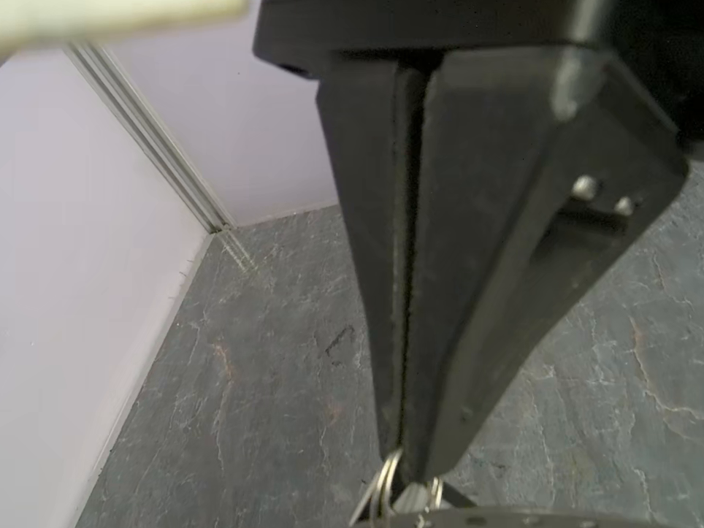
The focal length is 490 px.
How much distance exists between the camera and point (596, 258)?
0.10 meters

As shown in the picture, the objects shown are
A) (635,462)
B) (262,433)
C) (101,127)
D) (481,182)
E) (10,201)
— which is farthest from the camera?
(101,127)

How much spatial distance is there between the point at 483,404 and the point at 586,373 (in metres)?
0.36

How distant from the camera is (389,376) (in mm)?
96

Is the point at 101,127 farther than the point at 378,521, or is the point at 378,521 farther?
the point at 101,127

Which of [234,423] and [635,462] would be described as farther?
[234,423]

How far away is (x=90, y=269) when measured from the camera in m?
0.64

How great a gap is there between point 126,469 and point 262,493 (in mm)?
203

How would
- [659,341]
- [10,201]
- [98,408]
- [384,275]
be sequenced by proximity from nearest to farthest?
[384,275] → [659,341] → [10,201] → [98,408]

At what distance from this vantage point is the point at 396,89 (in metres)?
0.08

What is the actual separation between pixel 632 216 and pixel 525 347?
2.9 centimetres

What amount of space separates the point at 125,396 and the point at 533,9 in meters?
0.69

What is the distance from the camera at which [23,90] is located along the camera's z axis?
1.941 feet

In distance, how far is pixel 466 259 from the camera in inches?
2.99

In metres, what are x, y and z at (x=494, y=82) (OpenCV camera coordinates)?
(0.018, -0.022, 0.066)

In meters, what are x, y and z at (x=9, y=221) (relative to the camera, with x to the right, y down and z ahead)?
(-0.412, -0.047, 0.553)

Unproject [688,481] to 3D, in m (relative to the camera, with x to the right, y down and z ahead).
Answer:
(0.220, 0.136, 0.346)

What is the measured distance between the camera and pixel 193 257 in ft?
2.70

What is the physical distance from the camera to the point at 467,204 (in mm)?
74

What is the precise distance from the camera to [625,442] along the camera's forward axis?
1.229 ft

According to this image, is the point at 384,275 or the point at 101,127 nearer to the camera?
the point at 384,275

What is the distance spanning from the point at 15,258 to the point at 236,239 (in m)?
0.32

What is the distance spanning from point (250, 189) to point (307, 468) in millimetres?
473
